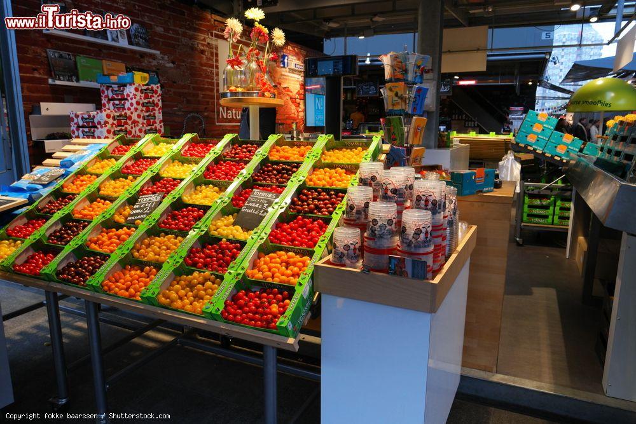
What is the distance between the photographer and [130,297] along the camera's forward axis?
2258 millimetres

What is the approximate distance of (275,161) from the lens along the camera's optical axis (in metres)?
2.97

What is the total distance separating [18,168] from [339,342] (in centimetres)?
493

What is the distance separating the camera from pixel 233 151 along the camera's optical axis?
3.22 metres

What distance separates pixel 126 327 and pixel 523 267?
4.36 m

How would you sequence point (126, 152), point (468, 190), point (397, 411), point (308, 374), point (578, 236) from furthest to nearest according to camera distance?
point (578, 236)
point (126, 152)
point (468, 190)
point (308, 374)
point (397, 411)

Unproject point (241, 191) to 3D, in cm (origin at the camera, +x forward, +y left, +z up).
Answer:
(280, 49, 14)

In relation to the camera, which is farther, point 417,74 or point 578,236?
point 578,236

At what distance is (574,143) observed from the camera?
16.4 feet

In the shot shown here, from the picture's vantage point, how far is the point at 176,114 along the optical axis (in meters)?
7.06

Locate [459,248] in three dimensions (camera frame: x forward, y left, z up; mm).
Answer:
(2061, -677, -173)

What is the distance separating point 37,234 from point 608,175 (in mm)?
3744

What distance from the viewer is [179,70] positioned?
23.1 ft

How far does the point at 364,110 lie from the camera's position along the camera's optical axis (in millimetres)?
18359

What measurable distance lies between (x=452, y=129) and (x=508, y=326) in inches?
605

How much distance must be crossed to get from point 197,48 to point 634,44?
6.17 meters

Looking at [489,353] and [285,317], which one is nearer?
[285,317]

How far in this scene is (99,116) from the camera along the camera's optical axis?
4645 millimetres

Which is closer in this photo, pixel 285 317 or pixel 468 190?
pixel 285 317

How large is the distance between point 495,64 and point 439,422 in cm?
1530

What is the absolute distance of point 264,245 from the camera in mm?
2287

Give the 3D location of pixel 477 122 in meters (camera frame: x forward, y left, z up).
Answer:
(18.06, -6.68, 3.76)

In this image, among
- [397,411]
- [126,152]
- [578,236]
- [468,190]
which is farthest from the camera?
[578,236]
